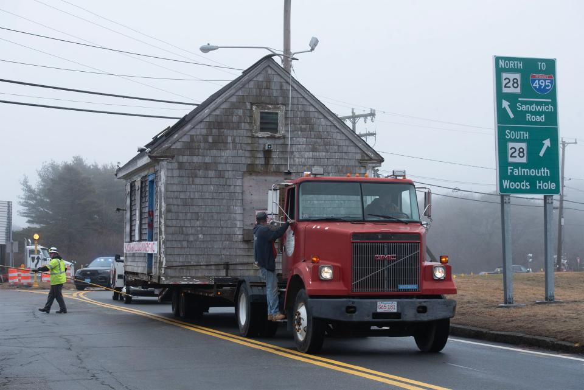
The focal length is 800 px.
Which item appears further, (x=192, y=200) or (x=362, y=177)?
(x=192, y=200)

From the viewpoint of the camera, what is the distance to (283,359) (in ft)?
35.8

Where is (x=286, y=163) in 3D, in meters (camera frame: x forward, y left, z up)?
(18.42, 0.12, 0.73)

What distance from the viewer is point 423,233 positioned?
11.8 m

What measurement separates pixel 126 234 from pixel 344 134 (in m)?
7.45

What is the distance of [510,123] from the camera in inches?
725

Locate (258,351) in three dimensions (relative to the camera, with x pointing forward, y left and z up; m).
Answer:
(11.91, 0.50, -2.34)

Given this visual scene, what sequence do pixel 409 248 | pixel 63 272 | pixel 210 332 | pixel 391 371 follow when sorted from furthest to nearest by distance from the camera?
pixel 63 272 > pixel 210 332 > pixel 409 248 > pixel 391 371

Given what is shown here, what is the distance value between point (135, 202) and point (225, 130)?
4153mm

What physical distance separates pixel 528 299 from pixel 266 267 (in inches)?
375

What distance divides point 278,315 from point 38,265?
132 ft

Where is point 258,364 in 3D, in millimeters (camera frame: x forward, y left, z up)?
(10516, 445, -2230)

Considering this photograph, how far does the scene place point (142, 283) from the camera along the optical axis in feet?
65.1

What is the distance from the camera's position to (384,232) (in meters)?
11.5

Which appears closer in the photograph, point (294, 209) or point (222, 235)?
point (294, 209)

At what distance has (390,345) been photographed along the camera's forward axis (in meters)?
13.3

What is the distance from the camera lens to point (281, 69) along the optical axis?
1873 centimetres

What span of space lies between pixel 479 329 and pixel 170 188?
724 centimetres

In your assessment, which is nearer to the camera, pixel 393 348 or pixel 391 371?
pixel 391 371

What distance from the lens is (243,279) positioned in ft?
46.5

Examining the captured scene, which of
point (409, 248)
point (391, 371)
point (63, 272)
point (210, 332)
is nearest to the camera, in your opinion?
point (391, 371)

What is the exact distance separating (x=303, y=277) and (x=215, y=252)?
6.25 m

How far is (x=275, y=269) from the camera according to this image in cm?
1316
